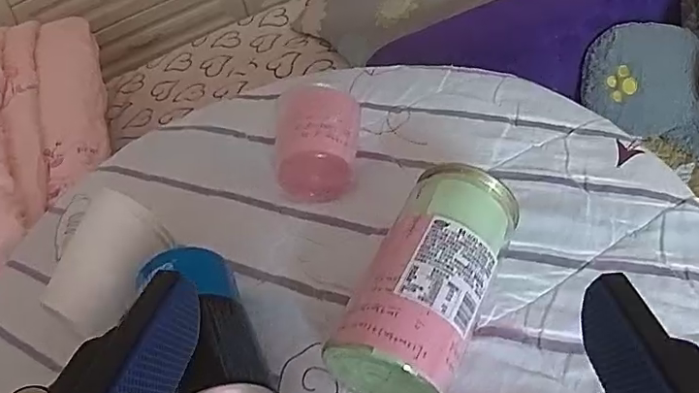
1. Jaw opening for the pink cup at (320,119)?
roughly 2.3 inches
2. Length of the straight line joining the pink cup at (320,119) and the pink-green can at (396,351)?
roughly 8.3 inches
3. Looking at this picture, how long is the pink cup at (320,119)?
roughly 3.5 inches
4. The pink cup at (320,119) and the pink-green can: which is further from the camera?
the pink cup
